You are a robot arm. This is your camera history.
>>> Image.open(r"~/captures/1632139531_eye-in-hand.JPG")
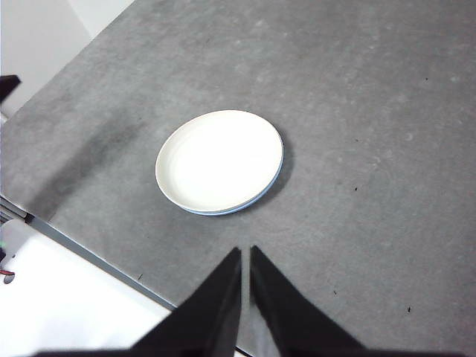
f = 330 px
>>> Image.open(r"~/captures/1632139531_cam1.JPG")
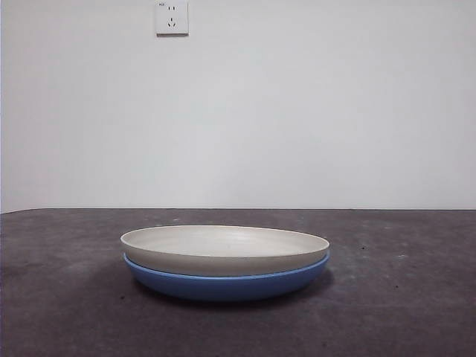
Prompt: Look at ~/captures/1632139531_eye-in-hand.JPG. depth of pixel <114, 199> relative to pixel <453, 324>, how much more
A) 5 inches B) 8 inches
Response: B)

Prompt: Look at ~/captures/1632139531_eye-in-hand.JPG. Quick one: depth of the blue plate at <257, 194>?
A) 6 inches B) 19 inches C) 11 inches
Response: B)

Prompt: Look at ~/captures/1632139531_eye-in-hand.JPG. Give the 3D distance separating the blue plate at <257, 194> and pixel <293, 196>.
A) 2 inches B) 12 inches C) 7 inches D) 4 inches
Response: A)

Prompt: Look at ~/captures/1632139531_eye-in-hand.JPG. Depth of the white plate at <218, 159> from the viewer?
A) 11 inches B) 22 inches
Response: B)

